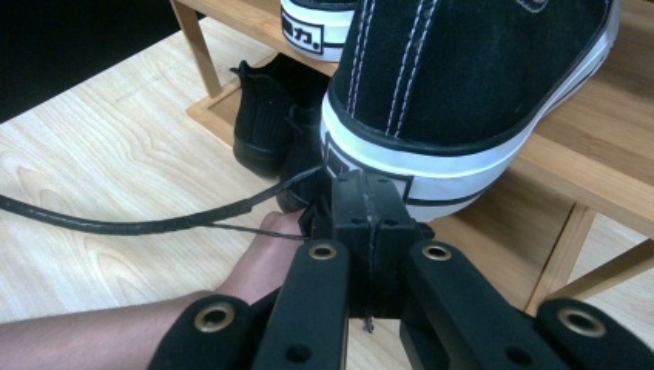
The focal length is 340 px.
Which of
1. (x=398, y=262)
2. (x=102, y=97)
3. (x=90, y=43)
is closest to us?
(x=398, y=262)

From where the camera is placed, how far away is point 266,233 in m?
0.259

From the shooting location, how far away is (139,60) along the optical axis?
20.66 inches

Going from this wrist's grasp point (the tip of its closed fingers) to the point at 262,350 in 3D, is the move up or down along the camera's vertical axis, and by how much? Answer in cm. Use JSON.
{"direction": "down", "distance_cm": 1.8}

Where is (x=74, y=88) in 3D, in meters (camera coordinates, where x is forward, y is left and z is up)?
(0.489, 0.370, 0.141)

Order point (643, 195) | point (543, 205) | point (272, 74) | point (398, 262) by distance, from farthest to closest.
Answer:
point (543, 205) → point (272, 74) → point (643, 195) → point (398, 262)

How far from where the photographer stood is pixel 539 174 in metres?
0.157

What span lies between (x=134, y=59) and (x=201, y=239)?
358mm

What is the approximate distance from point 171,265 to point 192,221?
0.342 feet

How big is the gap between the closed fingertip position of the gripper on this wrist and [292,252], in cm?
15.1

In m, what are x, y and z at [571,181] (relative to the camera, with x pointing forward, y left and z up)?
(0.149, -0.110, 0.002)

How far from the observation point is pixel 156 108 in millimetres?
461

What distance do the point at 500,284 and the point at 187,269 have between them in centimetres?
29.9

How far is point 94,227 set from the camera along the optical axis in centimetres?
27.3

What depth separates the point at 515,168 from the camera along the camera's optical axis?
0.536 feet

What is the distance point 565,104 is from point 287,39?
163 mm

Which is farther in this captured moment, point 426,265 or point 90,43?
point 90,43

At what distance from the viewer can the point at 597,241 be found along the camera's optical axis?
336 mm

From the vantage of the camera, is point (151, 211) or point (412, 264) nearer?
point (412, 264)

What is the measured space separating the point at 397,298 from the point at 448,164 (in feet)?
0.226

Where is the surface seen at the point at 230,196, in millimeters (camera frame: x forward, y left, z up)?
(376, 107, -13)

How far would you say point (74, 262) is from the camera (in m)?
0.335

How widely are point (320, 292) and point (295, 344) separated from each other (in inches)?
0.50

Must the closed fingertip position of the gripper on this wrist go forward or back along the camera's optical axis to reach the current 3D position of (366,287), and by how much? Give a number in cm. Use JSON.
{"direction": "back", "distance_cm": 2.9}

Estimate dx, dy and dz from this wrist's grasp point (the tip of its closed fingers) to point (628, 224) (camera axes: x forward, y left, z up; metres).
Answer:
(0.033, -0.123, -0.011)

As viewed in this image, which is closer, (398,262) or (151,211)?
(398,262)

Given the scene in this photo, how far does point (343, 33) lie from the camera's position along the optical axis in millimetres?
183
